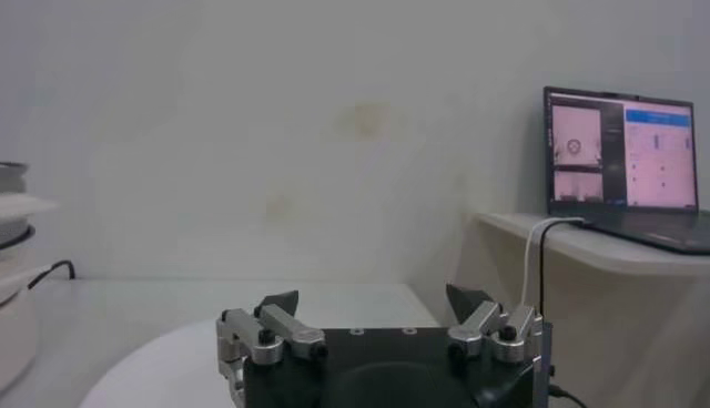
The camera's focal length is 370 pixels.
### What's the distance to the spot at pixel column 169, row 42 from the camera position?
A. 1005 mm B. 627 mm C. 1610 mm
B. 627 mm

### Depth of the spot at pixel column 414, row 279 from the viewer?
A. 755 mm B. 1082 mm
A. 755 mm

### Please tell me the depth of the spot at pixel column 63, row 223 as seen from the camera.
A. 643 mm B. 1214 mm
A. 643 mm

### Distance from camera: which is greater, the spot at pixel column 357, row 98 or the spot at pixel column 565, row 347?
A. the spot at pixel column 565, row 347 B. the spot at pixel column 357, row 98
A. the spot at pixel column 565, row 347

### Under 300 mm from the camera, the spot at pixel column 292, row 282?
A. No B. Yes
A. No

